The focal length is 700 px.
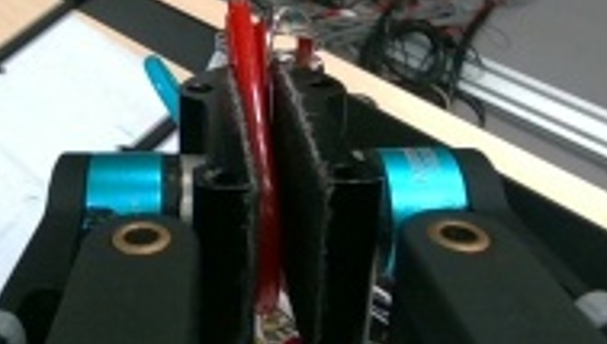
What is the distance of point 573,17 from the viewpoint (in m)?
1.303

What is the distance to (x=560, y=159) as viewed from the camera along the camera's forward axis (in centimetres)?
116.1

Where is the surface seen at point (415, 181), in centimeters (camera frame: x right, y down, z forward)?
(1.3, 0.1, 8.6)

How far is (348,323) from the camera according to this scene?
89 millimetres

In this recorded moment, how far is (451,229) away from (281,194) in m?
0.029

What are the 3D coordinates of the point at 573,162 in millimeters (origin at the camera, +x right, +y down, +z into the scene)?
(403, -19, 1154)

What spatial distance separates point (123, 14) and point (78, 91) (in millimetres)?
249

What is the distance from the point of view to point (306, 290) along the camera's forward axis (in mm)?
91

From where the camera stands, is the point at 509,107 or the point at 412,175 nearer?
the point at 412,175

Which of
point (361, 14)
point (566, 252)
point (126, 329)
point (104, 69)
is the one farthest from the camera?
point (361, 14)

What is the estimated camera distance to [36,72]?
45.4 centimetres

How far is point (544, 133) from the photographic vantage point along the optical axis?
1185mm

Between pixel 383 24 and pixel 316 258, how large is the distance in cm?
127.2

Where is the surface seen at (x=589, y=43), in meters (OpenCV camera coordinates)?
(0.478, -0.223, 1.267)

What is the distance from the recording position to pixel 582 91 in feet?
3.990

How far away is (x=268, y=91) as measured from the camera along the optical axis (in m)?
0.111

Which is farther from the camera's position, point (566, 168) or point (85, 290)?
point (566, 168)

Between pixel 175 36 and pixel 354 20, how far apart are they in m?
1.182

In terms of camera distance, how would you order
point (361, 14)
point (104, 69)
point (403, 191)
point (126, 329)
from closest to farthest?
point (126, 329)
point (403, 191)
point (104, 69)
point (361, 14)

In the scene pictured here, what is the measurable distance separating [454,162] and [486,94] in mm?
1184

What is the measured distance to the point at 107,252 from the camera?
0.217 ft

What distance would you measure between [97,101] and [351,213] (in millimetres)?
378
